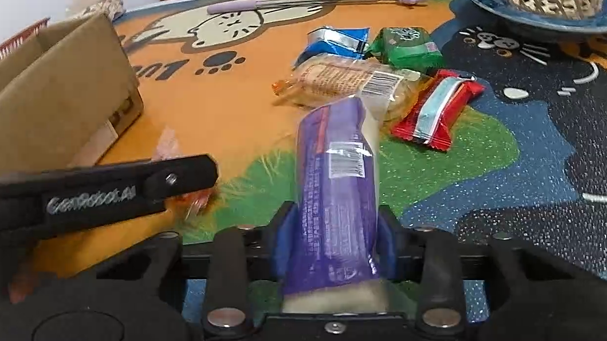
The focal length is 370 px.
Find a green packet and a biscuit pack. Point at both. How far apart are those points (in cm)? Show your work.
Green packet: at (406, 45), depth ≈ 23.9 cm
Biscuit pack: at (349, 82), depth ≈ 23.0 cm
Difference across the image ≈ 4.6 cm
Depth difference = 23.9 − 23.0 = 0.9 cm
Straight-line distance = √(difference across the image² + depth difference²) = √(4.6² + 0.9²) = 4.7 cm
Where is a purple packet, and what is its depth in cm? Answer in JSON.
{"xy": [337, 188], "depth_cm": 12.9}
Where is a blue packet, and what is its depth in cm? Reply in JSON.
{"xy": [337, 41], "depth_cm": 28.0}
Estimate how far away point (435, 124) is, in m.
0.199
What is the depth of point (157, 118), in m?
0.292
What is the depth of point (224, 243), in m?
0.085
